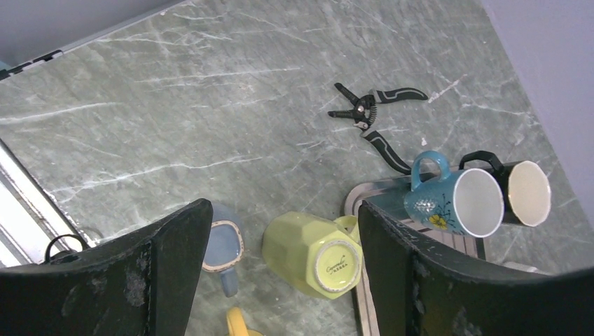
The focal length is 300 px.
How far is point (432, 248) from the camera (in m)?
0.087
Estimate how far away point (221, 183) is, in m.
0.354
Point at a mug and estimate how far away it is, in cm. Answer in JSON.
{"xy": [452, 202], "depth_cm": 34.4}
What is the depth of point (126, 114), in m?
0.322
